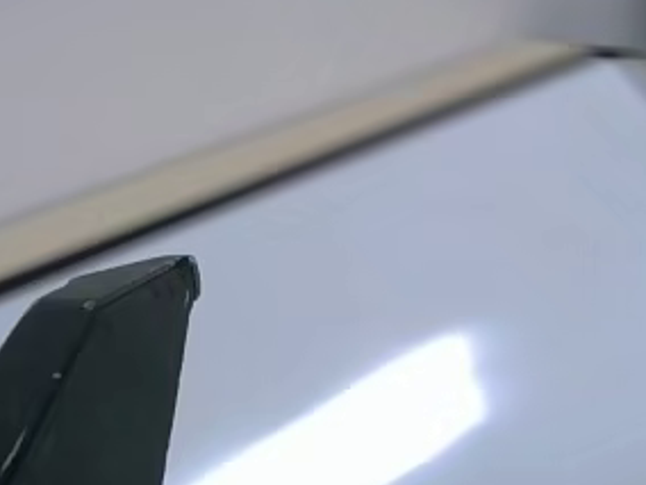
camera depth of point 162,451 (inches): 3.8
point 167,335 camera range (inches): 3.9
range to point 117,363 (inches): 3.2
